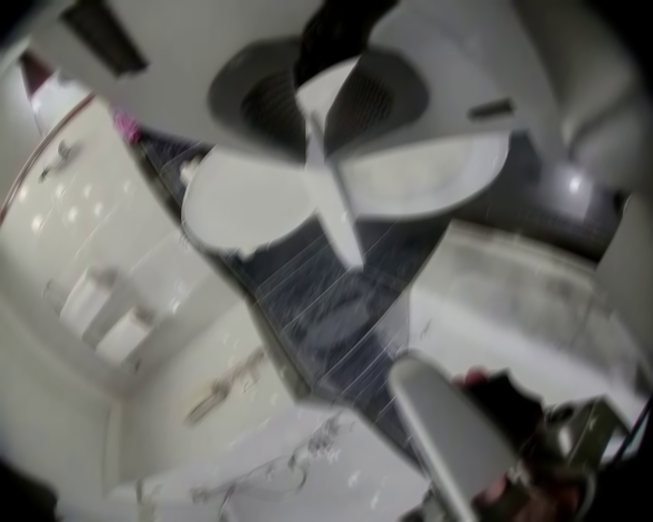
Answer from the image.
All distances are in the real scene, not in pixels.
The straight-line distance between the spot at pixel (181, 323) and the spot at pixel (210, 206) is 62.4 centimeters.
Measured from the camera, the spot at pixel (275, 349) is 52.5 centimeters away.
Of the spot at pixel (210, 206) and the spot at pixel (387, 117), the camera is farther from the spot at pixel (210, 206).
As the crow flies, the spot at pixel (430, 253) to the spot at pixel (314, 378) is 57.8 centimeters.
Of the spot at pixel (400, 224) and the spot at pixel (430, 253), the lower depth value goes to the spot at pixel (430, 253).
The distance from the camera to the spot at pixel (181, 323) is 62.3 centimeters.
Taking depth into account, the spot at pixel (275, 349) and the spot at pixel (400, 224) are 76.7 centimeters apart.
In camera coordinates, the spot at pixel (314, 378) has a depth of 41.5 centimeters.
